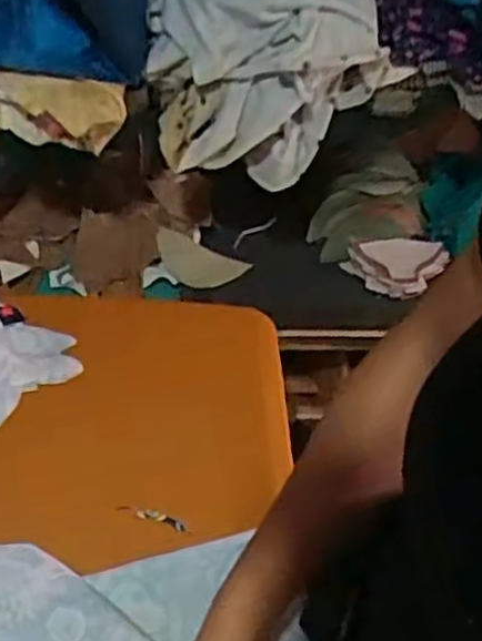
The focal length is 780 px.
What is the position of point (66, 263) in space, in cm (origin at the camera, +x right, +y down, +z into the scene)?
(-20.0, -6.2, 89.9)

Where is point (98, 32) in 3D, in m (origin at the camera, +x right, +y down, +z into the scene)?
(-0.118, -0.231, 0.676)

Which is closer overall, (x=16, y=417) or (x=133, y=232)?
(x=16, y=417)

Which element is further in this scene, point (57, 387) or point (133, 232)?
point (133, 232)

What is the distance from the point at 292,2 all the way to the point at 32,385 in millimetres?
372

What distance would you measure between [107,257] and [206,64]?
293 millimetres

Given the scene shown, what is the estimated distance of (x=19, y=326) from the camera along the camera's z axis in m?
0.724

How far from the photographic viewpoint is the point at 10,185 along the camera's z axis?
38.29 inches

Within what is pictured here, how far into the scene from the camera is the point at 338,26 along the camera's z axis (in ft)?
2.124

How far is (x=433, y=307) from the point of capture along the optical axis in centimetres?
43.5

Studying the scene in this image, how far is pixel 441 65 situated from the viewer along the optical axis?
71.9 centimetres

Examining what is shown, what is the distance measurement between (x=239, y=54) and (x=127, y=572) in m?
0.419

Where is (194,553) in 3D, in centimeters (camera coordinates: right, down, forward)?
(-3.5, 17.8, 57.5)

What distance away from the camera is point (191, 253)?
0.908m

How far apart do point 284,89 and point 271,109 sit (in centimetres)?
2.2

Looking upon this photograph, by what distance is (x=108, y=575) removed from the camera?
22.25 inches

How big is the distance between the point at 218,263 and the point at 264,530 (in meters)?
0.494

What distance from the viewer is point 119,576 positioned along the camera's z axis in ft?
1.857

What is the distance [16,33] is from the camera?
2.142 feet

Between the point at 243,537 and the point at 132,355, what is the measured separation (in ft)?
0.699
